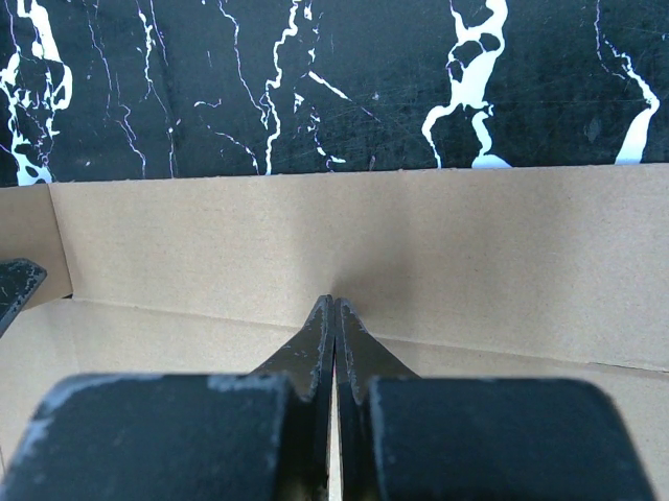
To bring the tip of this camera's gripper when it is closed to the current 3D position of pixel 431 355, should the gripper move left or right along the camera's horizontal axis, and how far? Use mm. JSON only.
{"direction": "right", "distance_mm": 34}

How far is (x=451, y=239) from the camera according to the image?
0.432ft

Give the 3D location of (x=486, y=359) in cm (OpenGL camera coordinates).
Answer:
(4.9, -3.4, -13.4)

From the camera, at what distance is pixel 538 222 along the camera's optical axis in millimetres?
121

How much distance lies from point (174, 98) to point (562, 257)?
157 millimetres

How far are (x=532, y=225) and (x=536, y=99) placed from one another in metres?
0.037

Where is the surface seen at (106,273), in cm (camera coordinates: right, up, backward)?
(-11.1, -0.9, -19.4)

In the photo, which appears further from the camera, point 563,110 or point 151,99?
point 151,99

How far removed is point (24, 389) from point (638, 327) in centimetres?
30.4

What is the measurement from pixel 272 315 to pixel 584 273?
11.0 centimetres

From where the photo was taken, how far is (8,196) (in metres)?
0.178

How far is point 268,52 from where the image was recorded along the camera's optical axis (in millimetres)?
149

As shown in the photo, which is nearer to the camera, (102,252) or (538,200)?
(538,200)

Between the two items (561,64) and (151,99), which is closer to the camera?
(561,64)

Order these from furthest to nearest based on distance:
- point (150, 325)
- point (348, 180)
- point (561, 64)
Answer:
point (150, 325) → point (348, 180) → point (561, 64)

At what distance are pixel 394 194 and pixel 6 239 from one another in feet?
0.552

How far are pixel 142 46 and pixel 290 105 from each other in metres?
0.076

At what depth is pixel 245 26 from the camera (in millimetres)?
150

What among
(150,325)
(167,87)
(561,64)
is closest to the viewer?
(561,64)

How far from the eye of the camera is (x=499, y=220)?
12.5cm

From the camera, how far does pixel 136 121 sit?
0.177 meters

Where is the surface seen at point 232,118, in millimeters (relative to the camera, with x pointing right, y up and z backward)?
(-41, 53, -159)

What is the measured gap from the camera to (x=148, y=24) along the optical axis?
16.7 centimetres

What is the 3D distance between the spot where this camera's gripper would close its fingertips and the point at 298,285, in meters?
0.017

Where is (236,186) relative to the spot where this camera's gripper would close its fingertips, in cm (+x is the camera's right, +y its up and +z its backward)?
(-3.8, 4.6, -1.0)

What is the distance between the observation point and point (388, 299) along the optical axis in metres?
0.144

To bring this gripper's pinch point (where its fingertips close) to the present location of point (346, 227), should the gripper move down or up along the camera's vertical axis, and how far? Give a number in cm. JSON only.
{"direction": "up", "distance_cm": 2.9}
